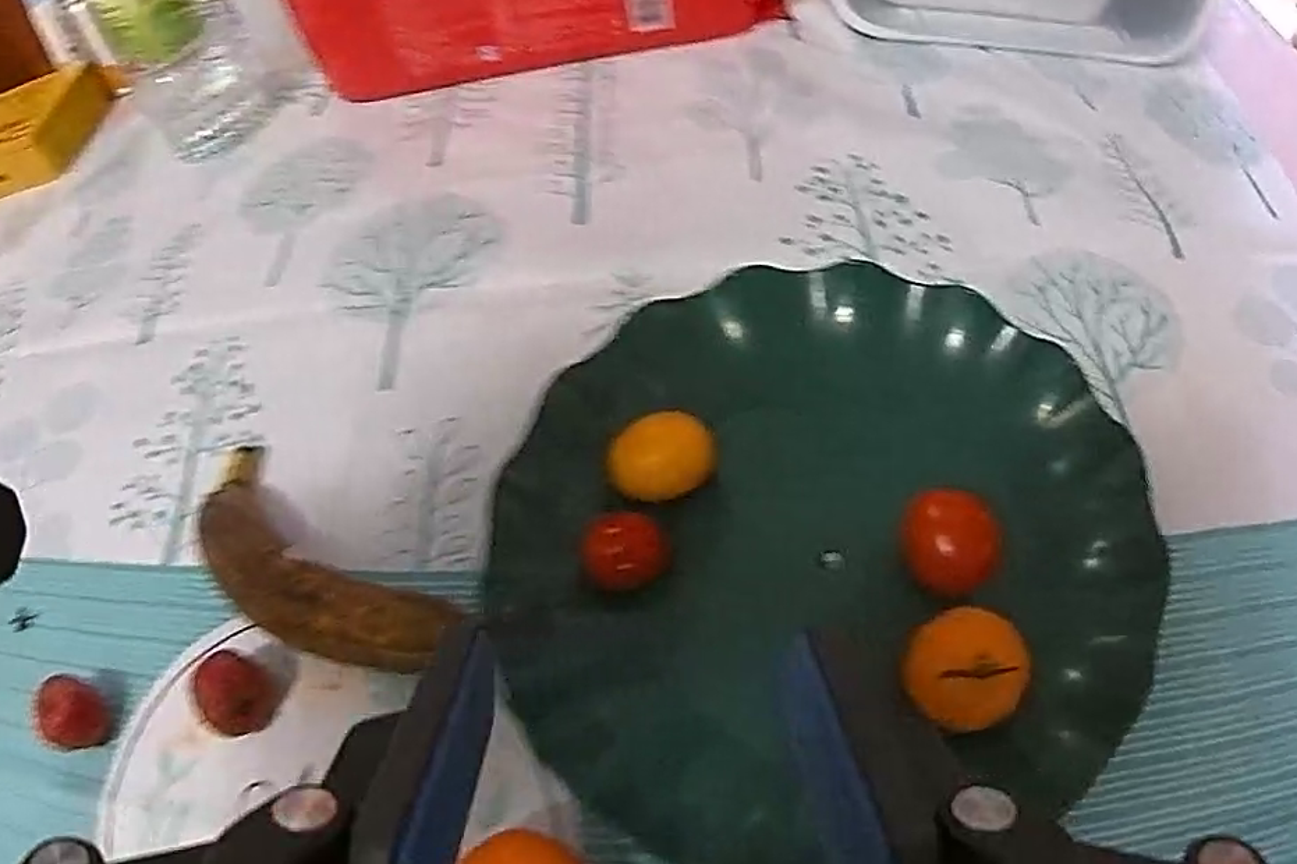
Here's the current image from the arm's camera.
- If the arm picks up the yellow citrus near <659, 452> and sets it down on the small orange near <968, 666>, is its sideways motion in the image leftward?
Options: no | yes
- no
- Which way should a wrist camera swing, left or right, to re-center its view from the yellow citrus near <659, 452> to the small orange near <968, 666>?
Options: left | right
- right
